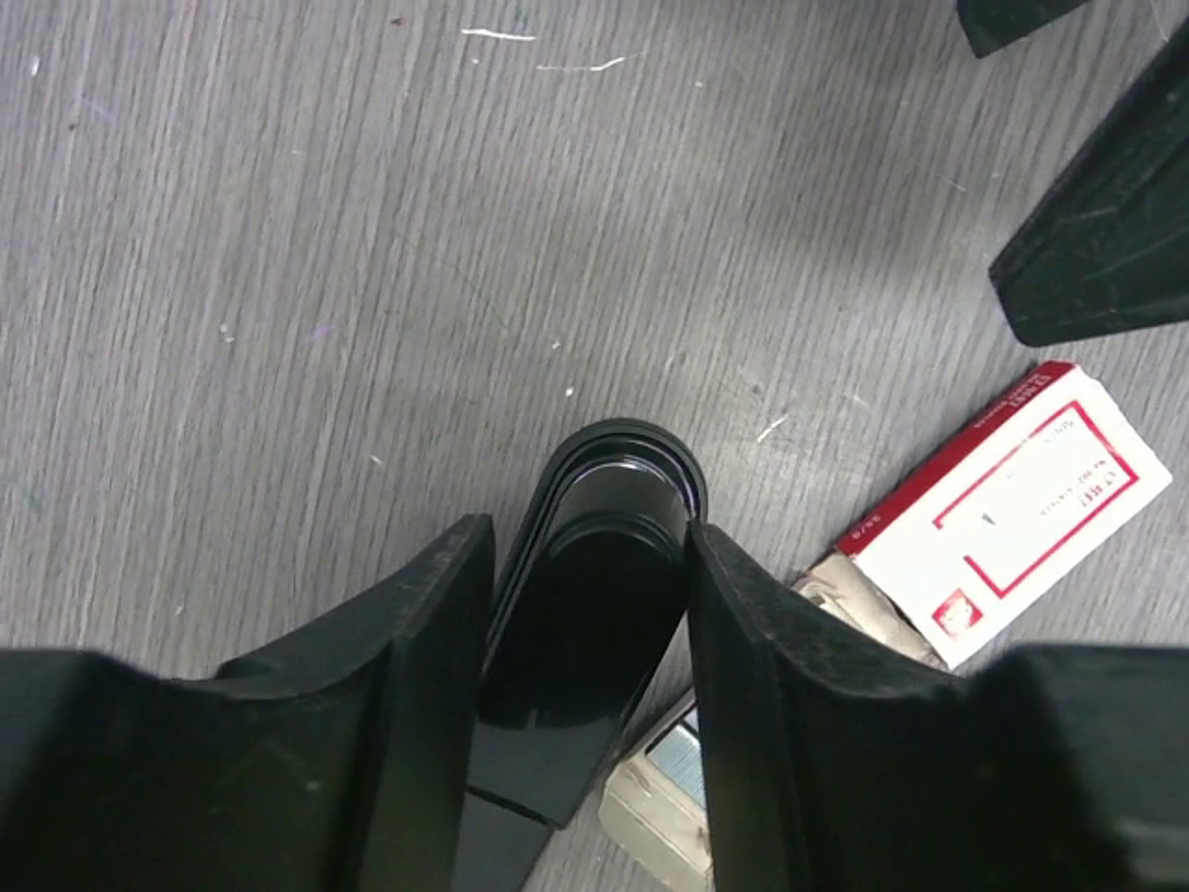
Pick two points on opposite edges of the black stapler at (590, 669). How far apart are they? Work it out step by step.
Physical size ≈ 2.9 cm
Opposite edges: (489, 636), (645, 688)
Apparent size = √((645 − 489)² + (688 − 636)²) = 164 px
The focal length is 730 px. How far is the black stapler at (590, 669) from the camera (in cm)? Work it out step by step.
Depth = focal length × physical size ÷ apparent size = 730 × 2.9 ÷ 164 = 12.9 cm
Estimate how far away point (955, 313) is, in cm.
17.6
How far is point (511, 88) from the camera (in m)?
0.171
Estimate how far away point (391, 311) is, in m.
0.178
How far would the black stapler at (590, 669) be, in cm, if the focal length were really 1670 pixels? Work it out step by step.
Depth = focal length × physical size ÷ apparent size = 1670 × 2.9 ÷ 164 = 29.5 cm
